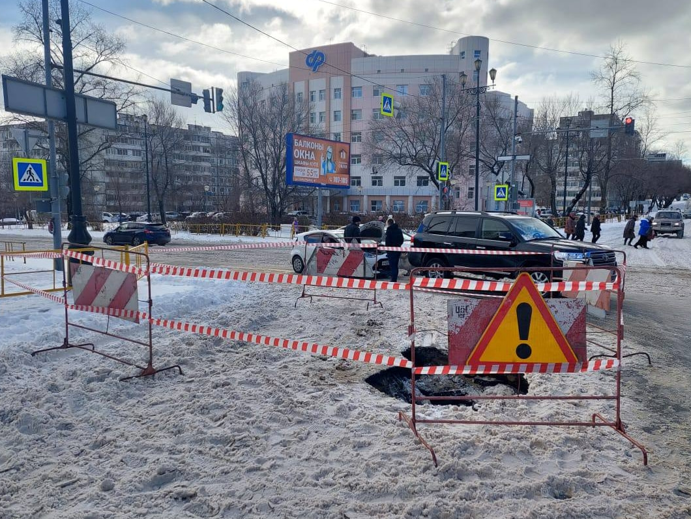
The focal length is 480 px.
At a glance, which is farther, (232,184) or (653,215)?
(232,184)

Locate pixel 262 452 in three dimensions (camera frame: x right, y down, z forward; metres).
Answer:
(-0.68, 1.59, 3.94)

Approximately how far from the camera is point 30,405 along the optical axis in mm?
4763

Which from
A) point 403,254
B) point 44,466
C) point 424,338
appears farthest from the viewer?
point 403,254

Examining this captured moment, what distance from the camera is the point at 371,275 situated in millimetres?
12828

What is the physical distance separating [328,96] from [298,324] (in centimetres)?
6931

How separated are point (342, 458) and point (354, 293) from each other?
7.41 metres

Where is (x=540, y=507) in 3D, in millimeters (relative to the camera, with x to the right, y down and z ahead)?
(1320, 1681, 3259)

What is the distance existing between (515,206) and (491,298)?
89.8 ft

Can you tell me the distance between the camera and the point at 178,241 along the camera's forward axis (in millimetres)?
30991

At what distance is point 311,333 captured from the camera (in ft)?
25.0

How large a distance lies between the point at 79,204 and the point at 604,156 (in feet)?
144

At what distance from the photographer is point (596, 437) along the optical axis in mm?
4268

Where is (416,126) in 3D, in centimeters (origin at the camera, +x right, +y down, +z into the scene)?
(551, -1022, 3699)

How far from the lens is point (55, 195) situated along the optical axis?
12.7 m

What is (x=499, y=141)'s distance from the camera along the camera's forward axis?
4326cm

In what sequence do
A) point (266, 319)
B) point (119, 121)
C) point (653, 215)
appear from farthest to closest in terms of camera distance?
1. point (119, 121)
2. point (653, 215)
3. point (266, 319)

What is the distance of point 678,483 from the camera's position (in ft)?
11.7

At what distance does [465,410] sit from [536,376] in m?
1.50

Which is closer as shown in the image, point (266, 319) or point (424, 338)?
point (424, 338)

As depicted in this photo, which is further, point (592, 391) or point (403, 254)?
point (403, 254)

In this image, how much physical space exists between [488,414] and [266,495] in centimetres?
237

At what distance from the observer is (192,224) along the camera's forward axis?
1487 inches
